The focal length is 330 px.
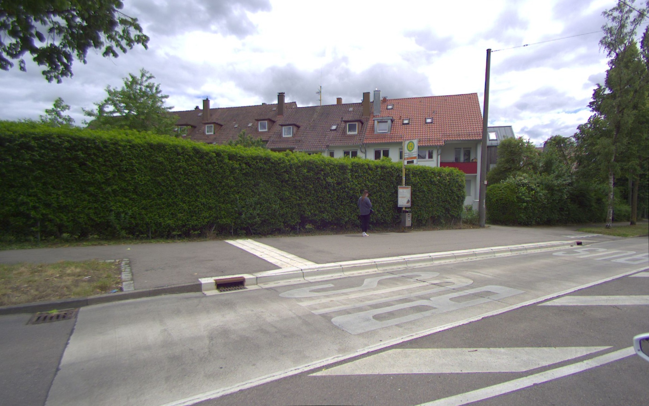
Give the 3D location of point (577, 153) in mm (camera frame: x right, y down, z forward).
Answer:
(18484, -3679, 24583)

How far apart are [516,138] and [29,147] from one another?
24.7 m

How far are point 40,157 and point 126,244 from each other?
2.93m

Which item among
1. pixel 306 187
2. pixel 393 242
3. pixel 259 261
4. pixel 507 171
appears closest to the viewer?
pixel 259 261

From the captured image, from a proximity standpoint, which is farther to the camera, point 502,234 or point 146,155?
point 502,234

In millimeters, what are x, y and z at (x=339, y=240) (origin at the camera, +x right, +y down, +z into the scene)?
(389, 1076, 10575)

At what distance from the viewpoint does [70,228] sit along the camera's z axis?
8914 millimetres

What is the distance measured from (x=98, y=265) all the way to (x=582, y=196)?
32.4 metres

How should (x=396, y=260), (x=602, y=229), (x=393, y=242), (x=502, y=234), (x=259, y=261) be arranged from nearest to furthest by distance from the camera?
(x=259, y=261)
(x=396, y=260)
(x=393, y=242)
(x=502, y=234)
(x=602, y=229)

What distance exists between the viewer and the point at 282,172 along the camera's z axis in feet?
39.0

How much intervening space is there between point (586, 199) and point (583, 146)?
223 inches

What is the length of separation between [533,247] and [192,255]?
454 inches

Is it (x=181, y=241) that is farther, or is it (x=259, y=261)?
(x=181, y=241)

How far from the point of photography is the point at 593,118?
22.2 meters

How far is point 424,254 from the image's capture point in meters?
8.94

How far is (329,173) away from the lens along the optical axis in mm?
13045

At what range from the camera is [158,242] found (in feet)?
30.5

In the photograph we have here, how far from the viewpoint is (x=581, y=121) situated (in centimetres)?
2543

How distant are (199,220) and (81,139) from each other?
3.65m

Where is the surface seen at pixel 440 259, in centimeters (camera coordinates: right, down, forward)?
(309, 141, 909)

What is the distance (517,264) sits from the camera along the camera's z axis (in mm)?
8490

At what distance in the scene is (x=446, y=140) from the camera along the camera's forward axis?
97.6 feet
